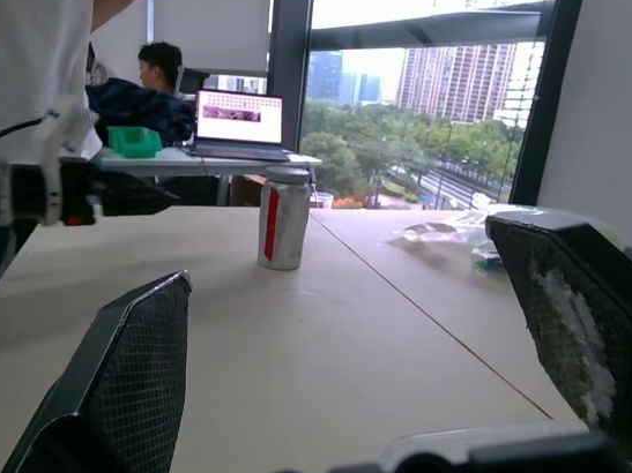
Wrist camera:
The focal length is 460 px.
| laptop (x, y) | (238, 118) |
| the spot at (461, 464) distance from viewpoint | 5.1 cm |
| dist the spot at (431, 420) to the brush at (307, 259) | Not visible |
